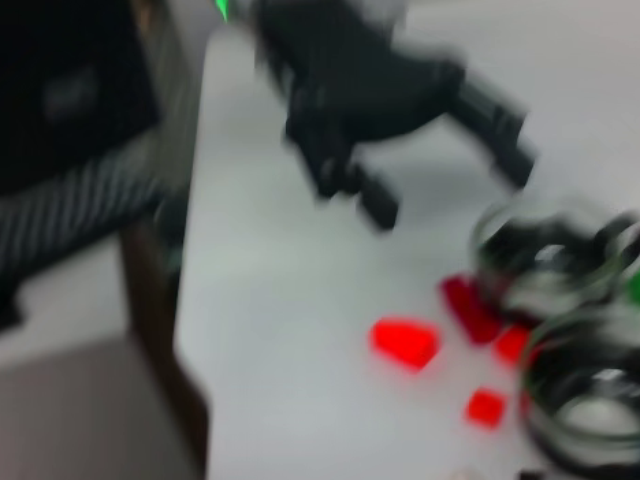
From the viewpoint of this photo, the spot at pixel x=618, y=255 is 41 cm away.
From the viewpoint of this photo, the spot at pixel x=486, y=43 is 66 cm away.
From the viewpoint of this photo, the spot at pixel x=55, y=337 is 77 cm away.
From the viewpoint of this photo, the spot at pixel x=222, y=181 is 59 cm away.
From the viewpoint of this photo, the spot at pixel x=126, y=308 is 76 cm away.
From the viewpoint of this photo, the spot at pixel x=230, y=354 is 47 cm away.
